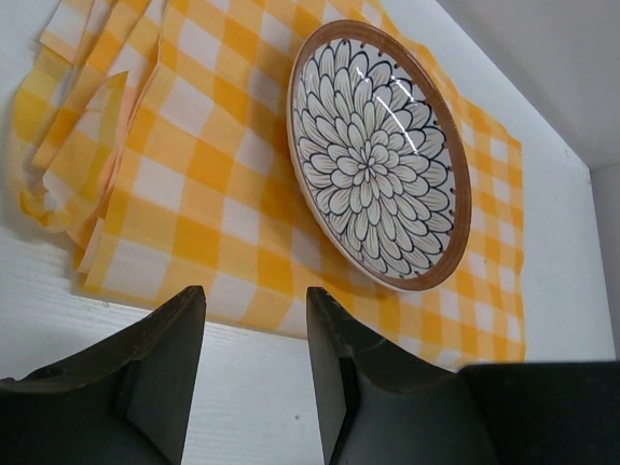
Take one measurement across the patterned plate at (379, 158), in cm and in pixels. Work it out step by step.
Physical size ~ 20.0 cm
Edge pixels: (334, 23), (422, 289)
Apparent size = sqrt((422 - 334)**2 + (289 - 23)**2) = 280 px
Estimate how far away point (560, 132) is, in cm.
69.4
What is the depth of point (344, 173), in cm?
31.3
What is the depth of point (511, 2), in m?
0.511
